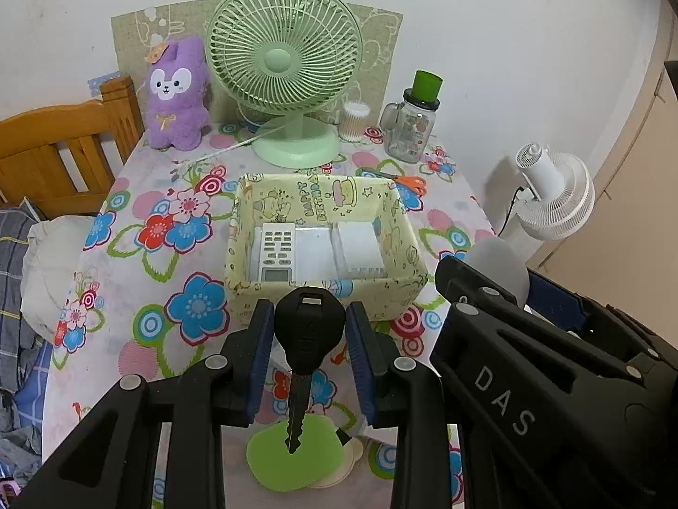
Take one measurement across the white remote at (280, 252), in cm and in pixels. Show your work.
Actual span ~ 4.2 cm
Edges: (260, 252), (294, 252)
Span in the image = 294 - 260 = 34 px
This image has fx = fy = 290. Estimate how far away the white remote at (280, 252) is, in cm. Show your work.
Depth = focal length * actual span / span in the image = 290 * 4.2 / 34 = 35.8 cm
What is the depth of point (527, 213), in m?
0.653
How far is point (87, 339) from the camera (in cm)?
27.2
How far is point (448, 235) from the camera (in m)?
0.437
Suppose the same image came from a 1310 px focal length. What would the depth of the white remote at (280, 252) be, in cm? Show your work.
Depth = focal length * actual span / span in the image = 1310 * 4.2 / 34 = 161.8 cm
